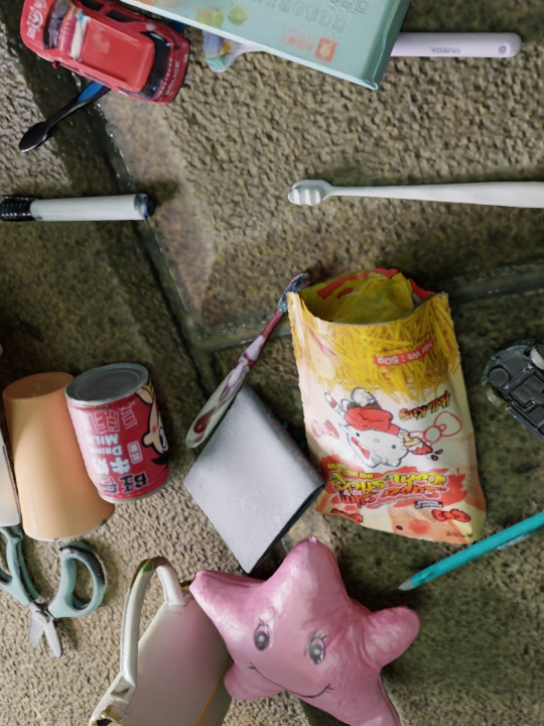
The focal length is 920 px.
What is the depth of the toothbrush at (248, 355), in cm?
68.1
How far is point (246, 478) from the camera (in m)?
0.698
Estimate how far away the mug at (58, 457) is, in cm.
76.0
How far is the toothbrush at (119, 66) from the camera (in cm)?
61.6
